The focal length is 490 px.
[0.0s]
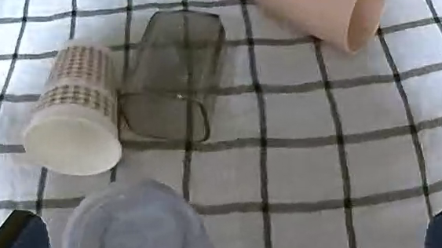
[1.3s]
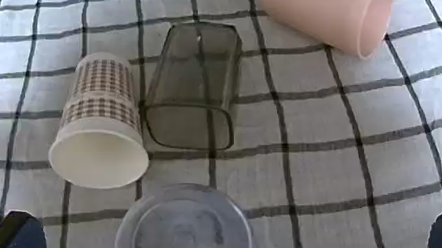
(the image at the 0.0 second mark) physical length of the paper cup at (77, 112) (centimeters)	10.3
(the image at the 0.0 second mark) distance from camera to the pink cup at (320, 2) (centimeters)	38.1
